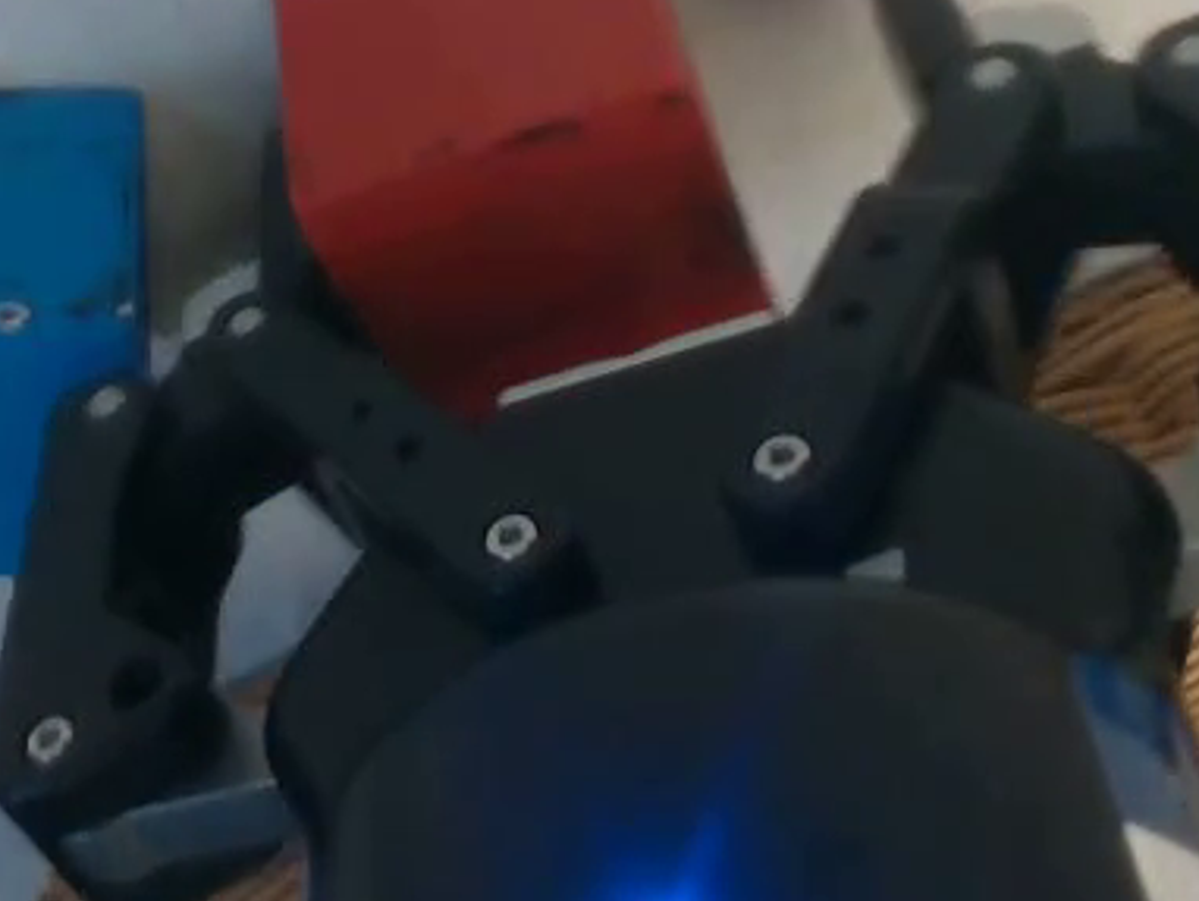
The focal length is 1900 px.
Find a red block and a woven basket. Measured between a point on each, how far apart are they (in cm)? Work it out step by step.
Red block: at (510, 186), depth ≈ 20.6 cm
Woven basket: at (1131, 378), depth ≈ 28.1 cm
Difference in the image plane ≈ 10.0 cm
Depth difference = 28.1 − 20.6 = 7.5 cm
Total distance = √(difference in the image plane² + depth difference²) = √(10.0² + 7.5²) = 12.5 cm
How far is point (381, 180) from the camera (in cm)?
20.6
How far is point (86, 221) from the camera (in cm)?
24.6
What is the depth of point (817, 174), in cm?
28.7
